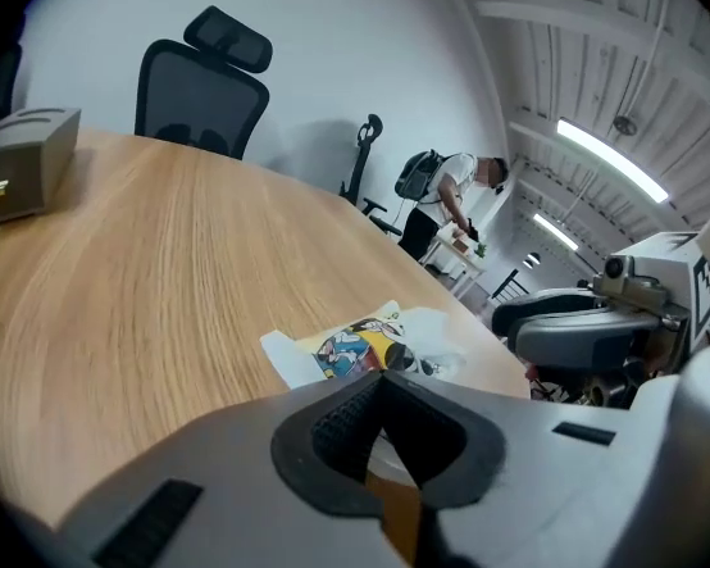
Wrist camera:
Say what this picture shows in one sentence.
It is a wide-angle view from a gripper over a wooden table with a white item with a colourful cartoon print on it, in a room with office chairs and a person in the background.
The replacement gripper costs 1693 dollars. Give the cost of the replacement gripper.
1693 dollars
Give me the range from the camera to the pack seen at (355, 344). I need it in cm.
The depth of the pack seen at (355, 344) is 12.7cm.
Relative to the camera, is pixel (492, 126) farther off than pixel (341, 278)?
Yes.
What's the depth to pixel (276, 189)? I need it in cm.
In this image, the depth of pixel (276, 189) is roughly 39.9cm.
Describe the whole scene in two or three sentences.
A gripper is in the foreground above a wood-grain table, which holds a white item with a colourful cartoon print and a grey box-like object at the left. Black mesh office chairs stand near a pale wall, and a person in a white shirt with a dark backpack leans over a small white table. Another robotic device is at the right, under a white ceiling with bright strip lights.
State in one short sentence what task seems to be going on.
A gripper seems to be reaching for or handling a soft item on a wooden table.
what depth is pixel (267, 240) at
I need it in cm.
The camera is separated from pixel (267, 240) by 23.2cm.
